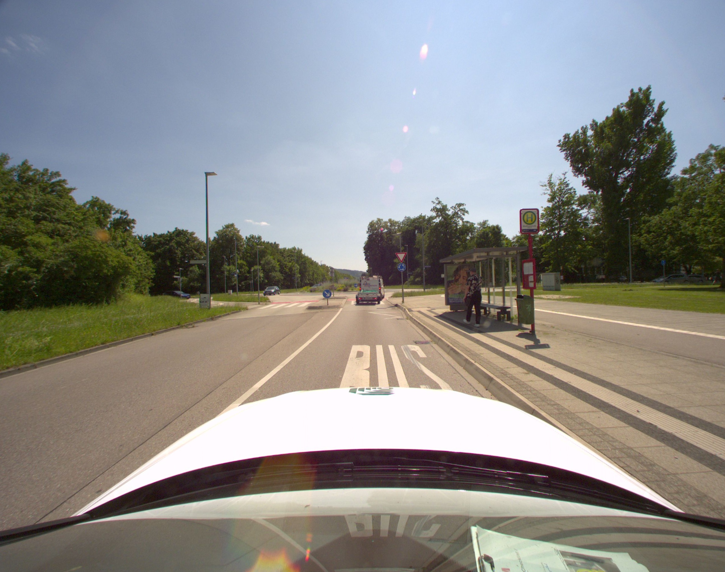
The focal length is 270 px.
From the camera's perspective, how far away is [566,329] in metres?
6.80

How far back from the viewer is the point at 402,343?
7058 millimetres

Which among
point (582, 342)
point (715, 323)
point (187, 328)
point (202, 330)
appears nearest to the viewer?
point (582, 342)

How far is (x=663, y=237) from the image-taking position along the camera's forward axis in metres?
23.2

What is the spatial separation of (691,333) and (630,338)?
1.31 m

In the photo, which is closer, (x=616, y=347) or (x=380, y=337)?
(x=616, y=347)

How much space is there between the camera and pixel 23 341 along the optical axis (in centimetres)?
686

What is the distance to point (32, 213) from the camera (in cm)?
1769

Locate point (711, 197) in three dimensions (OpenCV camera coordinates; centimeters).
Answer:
(2166, -540, 1706)

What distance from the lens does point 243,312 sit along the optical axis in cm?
1771

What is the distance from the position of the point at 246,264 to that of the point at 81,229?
176 ft

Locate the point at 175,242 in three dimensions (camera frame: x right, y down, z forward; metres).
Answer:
(-47.38, -10.10, 66.80)

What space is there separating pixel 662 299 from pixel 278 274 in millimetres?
73996

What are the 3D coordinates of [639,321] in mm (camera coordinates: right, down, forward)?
(7453, 999, 7439)

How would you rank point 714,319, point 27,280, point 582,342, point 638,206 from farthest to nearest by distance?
point 638,206 → point 27,280 → point 714,319 → point 582,342

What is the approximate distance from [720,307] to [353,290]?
110ft

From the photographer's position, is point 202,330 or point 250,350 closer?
point 250,350

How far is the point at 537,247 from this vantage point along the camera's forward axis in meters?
66.8

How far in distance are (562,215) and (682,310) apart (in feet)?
173

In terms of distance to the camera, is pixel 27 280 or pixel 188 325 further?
pixel 27 280

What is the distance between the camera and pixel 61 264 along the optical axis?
16.7 metres

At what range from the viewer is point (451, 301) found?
40.5 ft

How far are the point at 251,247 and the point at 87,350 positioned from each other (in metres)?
74.1
